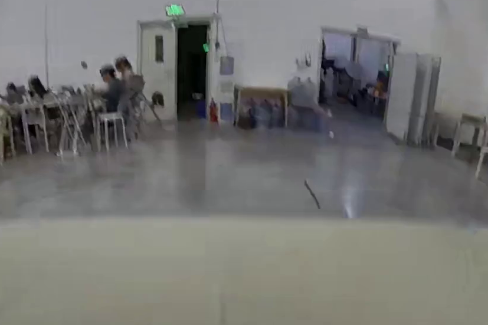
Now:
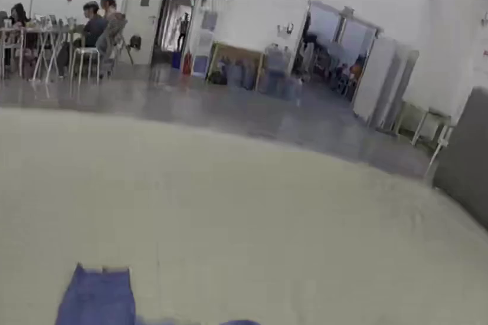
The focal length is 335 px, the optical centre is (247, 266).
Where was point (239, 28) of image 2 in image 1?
[257, 68]
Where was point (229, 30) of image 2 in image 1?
[248, 72]
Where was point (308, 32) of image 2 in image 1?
[325, 58]
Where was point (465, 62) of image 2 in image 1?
[487, 58]
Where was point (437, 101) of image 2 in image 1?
[469, 105]
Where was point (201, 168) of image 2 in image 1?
[253, 295]
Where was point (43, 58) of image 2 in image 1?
[67, 129]
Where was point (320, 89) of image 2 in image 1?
[349, 114]
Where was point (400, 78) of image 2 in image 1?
[427, 89]
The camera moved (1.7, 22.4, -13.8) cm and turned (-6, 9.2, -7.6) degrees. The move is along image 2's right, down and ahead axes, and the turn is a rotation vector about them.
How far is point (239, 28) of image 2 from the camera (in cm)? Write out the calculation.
In image 1: (257, 68)
Lens distortion: too large to triangulate
Estimated depth: about 555.8 cm
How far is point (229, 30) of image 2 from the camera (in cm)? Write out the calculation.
In image 1: (248, 72)
Lens distortion: too large to triangulate
Estimated depth: about 555.8 cm
